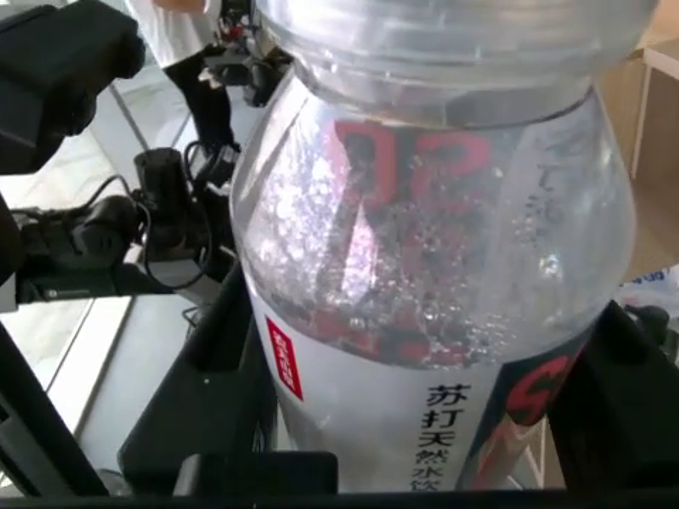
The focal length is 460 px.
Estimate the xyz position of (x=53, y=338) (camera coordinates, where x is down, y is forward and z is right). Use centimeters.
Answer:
(37.0, 205.9, -125.7)

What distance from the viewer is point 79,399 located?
5.842ft

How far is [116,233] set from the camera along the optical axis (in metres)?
0.569

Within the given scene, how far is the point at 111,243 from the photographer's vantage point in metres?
0.576

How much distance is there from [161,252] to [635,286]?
65.4 cm

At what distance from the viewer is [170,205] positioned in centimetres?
57.1

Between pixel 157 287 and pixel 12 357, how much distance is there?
321mm

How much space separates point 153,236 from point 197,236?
52 mm

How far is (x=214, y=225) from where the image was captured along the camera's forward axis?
59.2 centimetres

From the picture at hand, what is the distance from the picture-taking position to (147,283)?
2.012 feet

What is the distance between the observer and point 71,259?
589 mm

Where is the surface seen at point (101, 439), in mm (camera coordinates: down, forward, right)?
(635, 1604, -817)

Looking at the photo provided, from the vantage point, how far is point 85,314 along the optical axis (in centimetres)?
216.2

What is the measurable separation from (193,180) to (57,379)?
171.7 centimetres
